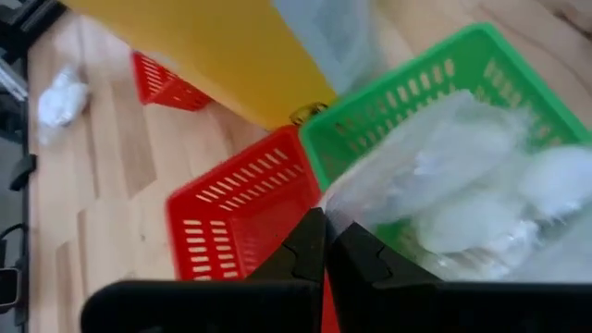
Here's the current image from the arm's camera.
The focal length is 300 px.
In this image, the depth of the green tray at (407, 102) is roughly 18.5 cm.
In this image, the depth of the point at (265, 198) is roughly 24.4 cm.
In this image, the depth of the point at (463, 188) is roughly 13.0 cm.
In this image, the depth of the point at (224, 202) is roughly 23.7 cm.
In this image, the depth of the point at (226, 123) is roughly 28.7 cm.
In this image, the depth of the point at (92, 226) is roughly 33.8 cm.
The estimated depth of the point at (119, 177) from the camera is 33.8 cm.
